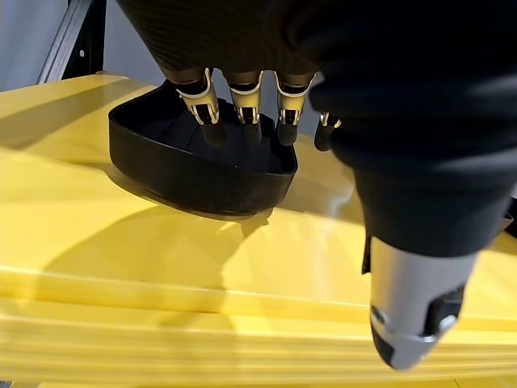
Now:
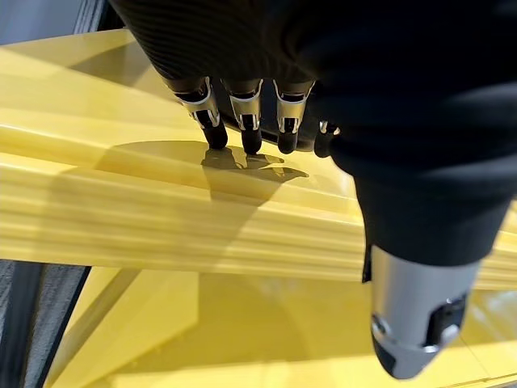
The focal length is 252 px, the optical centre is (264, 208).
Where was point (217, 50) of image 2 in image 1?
on the gripper
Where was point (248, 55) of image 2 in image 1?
on the gripper
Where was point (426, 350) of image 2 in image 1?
on the gripper
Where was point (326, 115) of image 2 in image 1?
on the gripper
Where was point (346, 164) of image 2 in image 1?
on the gripper
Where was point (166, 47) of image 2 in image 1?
on the gripper
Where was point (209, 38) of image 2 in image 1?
on the gripper
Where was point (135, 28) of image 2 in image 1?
on the gripper
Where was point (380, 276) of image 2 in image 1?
on the gripper
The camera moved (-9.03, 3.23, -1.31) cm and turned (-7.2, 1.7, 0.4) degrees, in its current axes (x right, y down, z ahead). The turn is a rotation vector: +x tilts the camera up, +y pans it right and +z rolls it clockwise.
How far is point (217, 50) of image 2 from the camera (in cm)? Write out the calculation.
Same point in image 1: it moves with the camera, so can't triangulate
Depth by eye ≈ 7.8 cm
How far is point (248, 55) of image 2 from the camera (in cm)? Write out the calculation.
Same point in image 1: it moves with the camera, so can't triangulate
Depth by eye ≈ 7.8 cm
